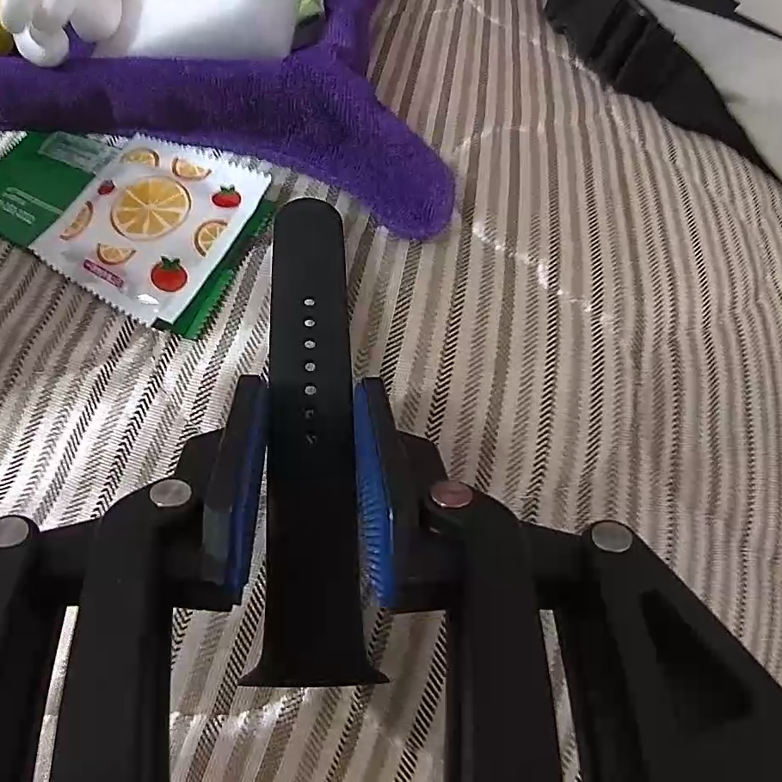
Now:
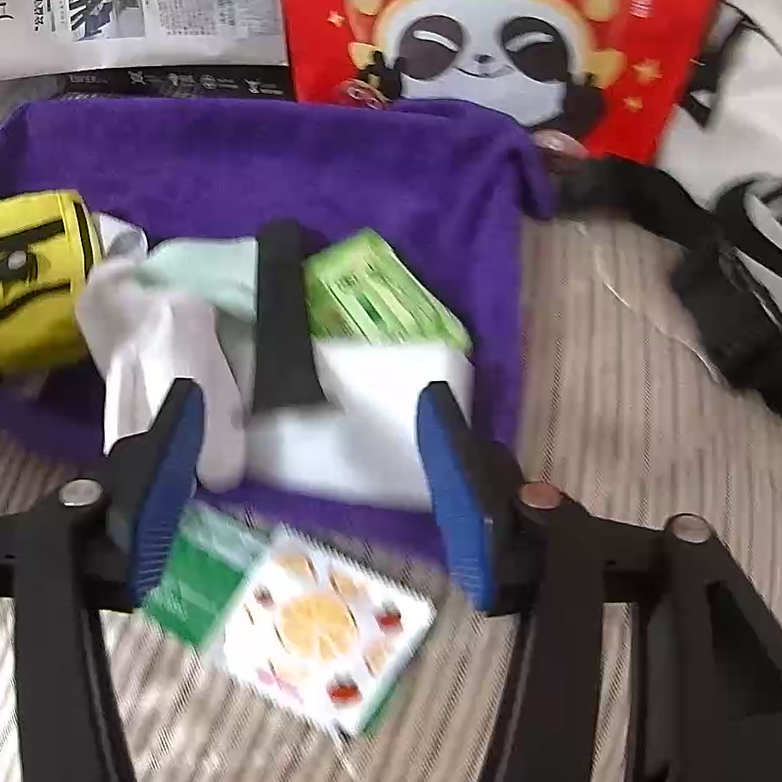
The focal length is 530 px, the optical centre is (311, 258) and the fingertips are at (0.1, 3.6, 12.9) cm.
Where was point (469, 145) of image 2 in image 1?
out of view
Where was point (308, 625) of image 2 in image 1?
[141, 206]
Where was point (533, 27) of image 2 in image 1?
out of view
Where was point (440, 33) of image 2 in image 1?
out of view
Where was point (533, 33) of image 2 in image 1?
out of view
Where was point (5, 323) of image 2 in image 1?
out of view
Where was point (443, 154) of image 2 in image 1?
out of view
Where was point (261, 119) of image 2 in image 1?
out of view
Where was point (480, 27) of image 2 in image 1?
out of view
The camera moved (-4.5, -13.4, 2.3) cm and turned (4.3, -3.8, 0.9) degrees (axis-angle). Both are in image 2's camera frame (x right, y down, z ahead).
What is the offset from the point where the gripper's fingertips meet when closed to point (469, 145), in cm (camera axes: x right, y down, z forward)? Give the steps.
In image 1: out of view, so can't triangulate
Estimated depth ≈ 26.4 cm
Right of the camera ≈ 8.3 cm
Down from the camera ≈ -5.9 cm
Offset = (right, down, depth) - fingertips = (8.3, -5.9, 26.4) - (0.1, 3.6, 12.9) = (8.2, -9.5, 13.5) cm
Between the fingers? no
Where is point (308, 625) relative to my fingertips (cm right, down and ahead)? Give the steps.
In image 1: (141, 206)
Lens distortion: too large to triangulate
Estimated depth ≈ 15.6 cm
Right of the camera ≈ -0.1 cm
Down from the camera ≈ 13.1 cm
Offset = (right, down, depth) - fingertips = (-0.1, 13.1, 15.6) - (0.1, 3.6, 12.9) = (-0.2, 9.5, 2.7) cm
Between the fingers? no
